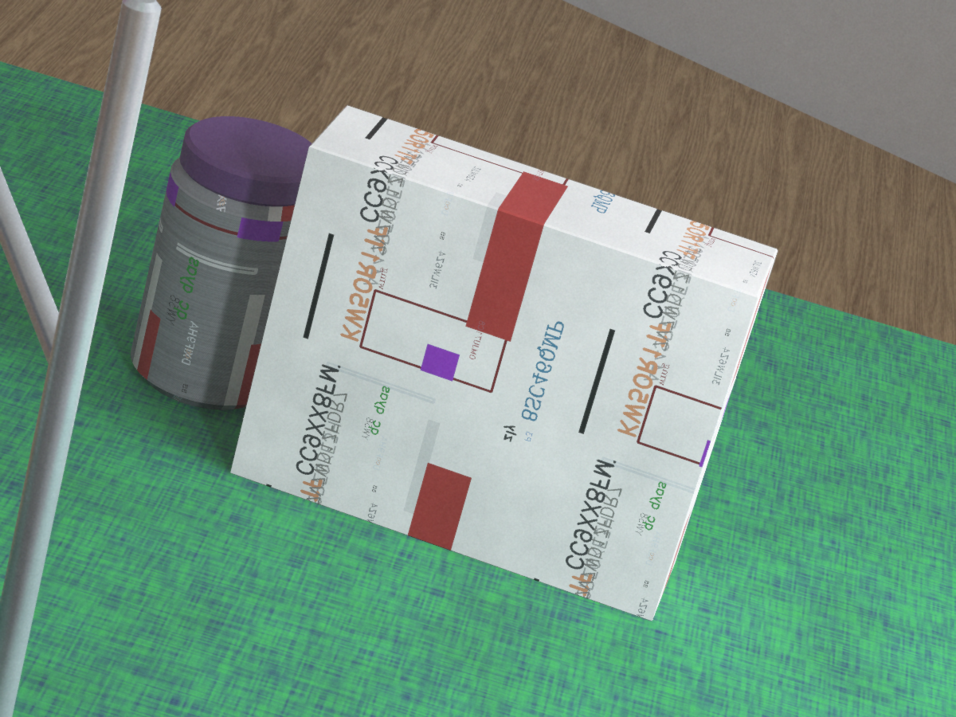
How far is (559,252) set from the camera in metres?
1.200

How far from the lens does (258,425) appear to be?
1269 mm

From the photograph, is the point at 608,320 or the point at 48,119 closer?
the point at 608,320

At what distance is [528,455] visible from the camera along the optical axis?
1.242 meters

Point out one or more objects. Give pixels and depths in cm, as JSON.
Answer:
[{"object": "box", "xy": [498, 359], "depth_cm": 122.7}]

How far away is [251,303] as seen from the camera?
130.0 centimetres

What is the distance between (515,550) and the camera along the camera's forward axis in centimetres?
126.2

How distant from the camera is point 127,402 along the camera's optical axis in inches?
51.83

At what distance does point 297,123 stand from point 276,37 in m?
0.310

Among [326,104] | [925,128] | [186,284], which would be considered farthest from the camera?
[925,128]

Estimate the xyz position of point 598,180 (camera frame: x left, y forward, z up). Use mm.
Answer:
(-171, 4044, 253)

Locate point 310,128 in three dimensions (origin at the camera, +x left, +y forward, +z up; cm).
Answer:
(23.3, 395.1, 31.9)

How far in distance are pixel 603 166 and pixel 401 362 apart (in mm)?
2877

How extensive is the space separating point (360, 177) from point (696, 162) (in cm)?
301.6

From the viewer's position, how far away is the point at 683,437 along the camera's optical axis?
48.04 inches

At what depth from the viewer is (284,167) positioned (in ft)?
4.224

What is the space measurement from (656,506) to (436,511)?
0.327 ft

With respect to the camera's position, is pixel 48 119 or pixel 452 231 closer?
pixel 452 231
